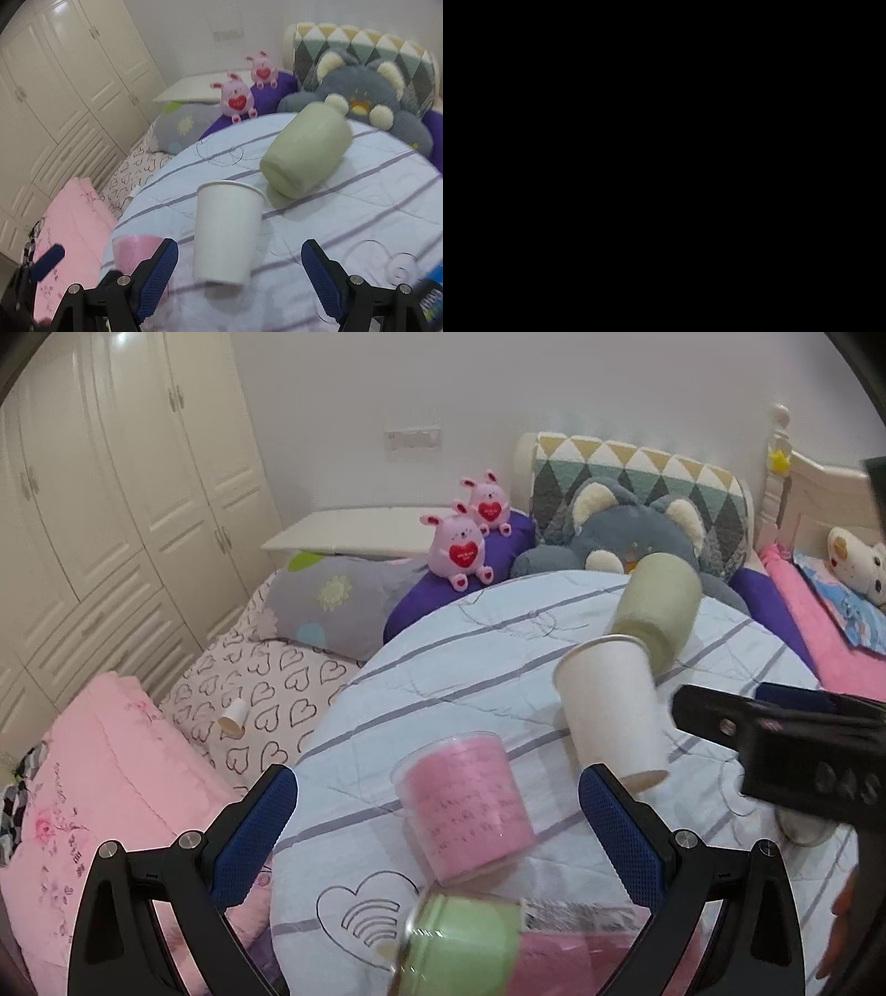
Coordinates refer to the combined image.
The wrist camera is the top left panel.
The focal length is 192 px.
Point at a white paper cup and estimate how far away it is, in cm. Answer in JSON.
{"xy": [226, 231], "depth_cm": 16.3}
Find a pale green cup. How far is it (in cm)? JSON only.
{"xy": [304, 154], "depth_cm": 18.8}
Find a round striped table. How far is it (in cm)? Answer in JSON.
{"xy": [367, 203], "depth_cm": 19.1}
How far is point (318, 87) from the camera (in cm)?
63.3
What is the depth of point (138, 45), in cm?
122.2
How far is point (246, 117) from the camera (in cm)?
59.0
